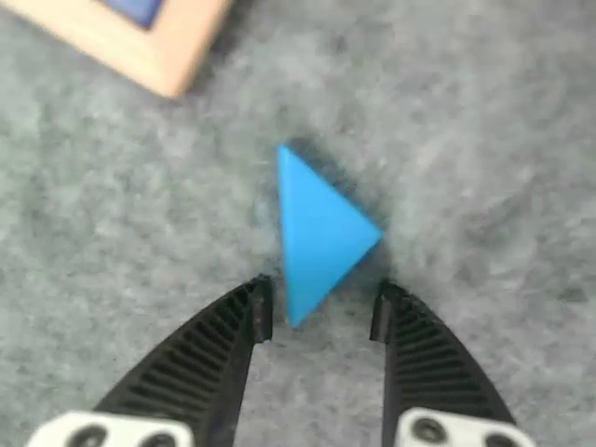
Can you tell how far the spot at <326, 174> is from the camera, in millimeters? About 105 millimeters from the camera.
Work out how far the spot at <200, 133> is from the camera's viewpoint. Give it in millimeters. I'd estimate 99 millimeters.
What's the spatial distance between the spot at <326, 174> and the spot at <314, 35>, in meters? Around 0.032 meters, point to point.
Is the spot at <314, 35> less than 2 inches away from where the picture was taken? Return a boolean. False
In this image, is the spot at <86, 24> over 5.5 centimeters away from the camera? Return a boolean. True
